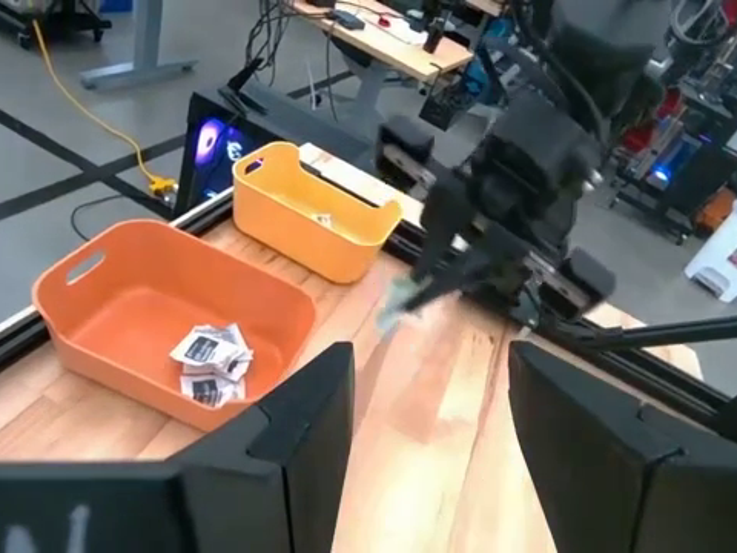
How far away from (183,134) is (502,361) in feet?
7.108

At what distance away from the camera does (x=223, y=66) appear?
299.7 cm

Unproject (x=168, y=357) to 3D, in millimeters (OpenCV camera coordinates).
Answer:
(-183, 74, 461)

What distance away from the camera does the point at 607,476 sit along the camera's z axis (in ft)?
0.215

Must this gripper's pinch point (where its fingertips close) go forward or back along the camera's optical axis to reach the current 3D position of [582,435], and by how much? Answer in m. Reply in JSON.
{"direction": "back", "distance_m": 0.037}

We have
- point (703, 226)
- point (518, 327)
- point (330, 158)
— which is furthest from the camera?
point (703, 226)

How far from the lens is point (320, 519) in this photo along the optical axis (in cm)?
7.5

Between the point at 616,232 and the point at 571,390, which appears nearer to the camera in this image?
the point at 571,390

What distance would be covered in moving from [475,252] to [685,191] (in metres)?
3.889

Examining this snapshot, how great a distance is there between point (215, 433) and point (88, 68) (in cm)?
296.1

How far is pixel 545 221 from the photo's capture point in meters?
0.305

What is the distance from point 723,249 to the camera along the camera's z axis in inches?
118.76

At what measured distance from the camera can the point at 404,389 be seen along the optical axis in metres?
0.532

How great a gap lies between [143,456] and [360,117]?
2215 millimetres

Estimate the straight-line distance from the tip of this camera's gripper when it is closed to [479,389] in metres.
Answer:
0.488

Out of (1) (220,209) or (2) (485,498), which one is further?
(1) (220,209)

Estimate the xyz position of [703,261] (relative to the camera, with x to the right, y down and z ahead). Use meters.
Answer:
(2.191, -0.096, 3.131)

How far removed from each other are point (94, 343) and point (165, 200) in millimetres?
1622

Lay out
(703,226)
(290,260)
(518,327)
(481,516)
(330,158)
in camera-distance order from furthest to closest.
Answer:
(703,226), (330,158), (518,327), (290,260), (481,516)

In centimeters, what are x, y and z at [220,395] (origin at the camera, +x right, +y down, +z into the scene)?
(-13.0, 10.5, 44.3)

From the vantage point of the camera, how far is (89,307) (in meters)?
0.449

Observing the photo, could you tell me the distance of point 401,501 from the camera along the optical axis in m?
0.433

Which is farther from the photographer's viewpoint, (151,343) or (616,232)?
(616,232)

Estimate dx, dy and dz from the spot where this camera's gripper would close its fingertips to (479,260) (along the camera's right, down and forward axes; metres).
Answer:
(0.054, -0.030, 0.195)

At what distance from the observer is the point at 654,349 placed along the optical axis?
75.8cm

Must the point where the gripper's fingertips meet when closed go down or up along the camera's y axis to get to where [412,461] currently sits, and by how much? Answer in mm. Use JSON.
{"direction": "down", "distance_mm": 155}

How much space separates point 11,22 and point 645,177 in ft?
12.845
